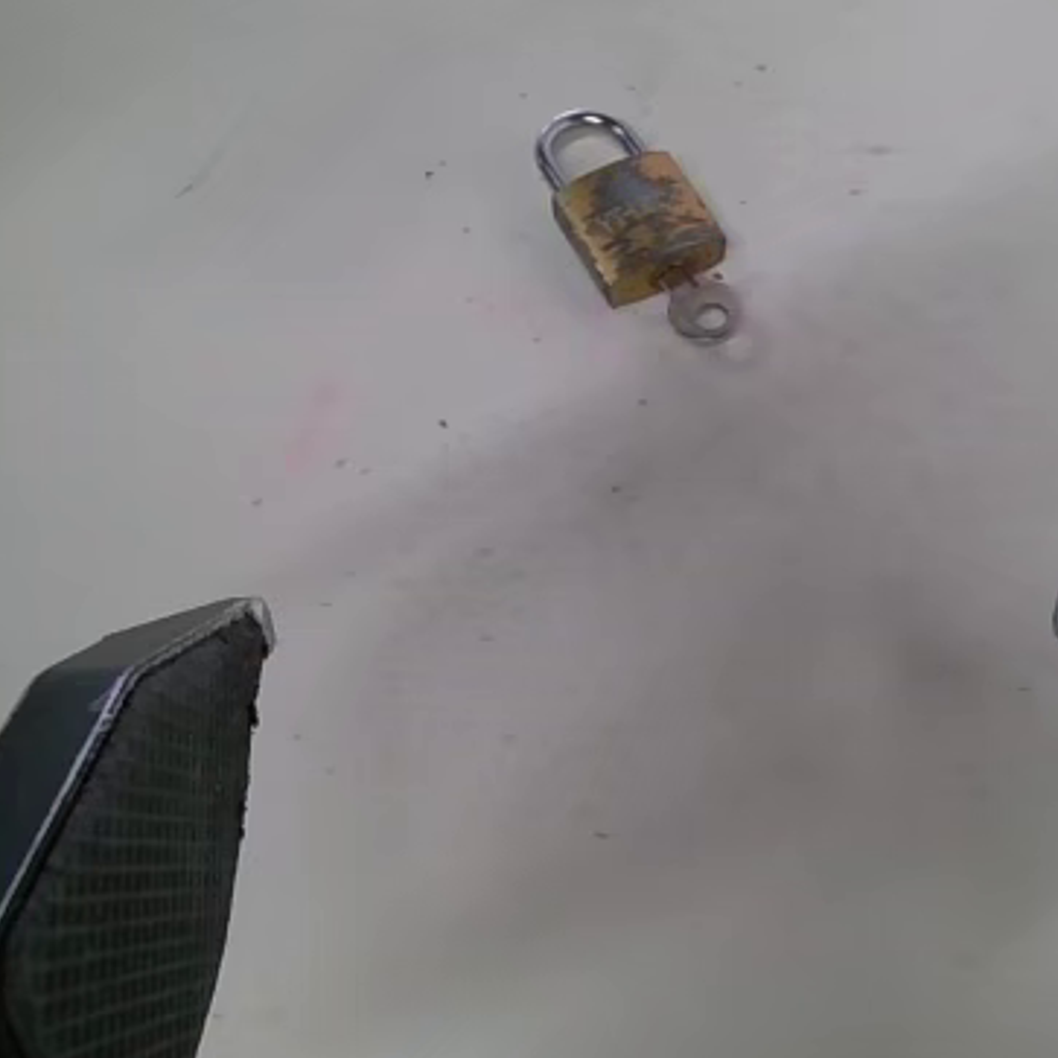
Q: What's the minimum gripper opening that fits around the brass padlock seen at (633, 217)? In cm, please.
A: 2.4 cm
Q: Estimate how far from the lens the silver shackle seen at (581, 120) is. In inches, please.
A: 8.9 in
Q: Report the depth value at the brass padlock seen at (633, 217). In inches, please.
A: 8.0 in
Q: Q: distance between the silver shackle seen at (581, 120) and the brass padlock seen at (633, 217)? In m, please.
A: 0.036 m
